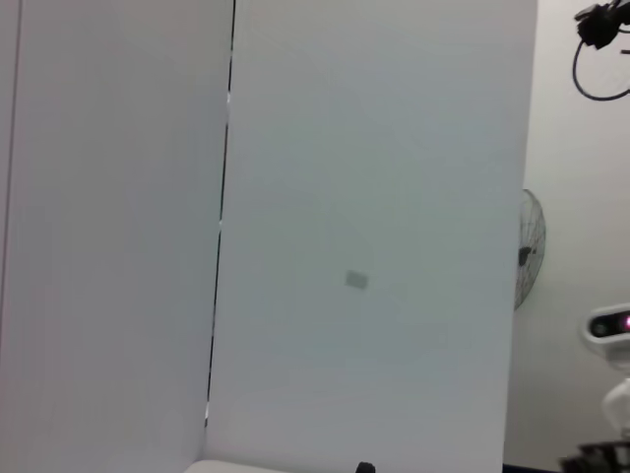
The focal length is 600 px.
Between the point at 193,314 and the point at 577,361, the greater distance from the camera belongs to the point at 577,361.
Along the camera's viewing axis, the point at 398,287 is 79.2 cm out.
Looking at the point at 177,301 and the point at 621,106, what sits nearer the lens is the point at 177,301.
